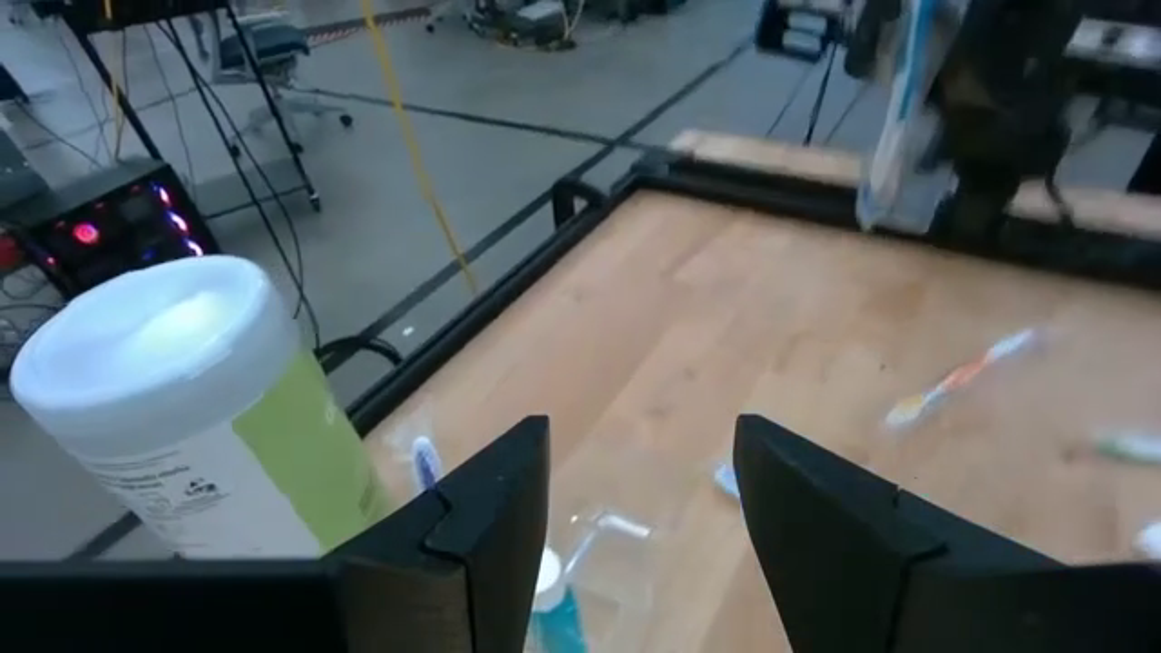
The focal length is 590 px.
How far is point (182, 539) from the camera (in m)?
0.278
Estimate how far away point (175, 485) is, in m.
0.253
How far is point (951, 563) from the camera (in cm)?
5.7
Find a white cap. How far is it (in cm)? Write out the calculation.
Position in the image: (550, 597)
Edge pixels: (546, 609), (557, 556)
Size in the image = √((557 − 546)² + (609 − 556)²) = 54 px
Actual size ≈ 2.4 cm
Distance = focal length × actual size / size in the image = 590 × 2.4 / 54 = 26.2 cm
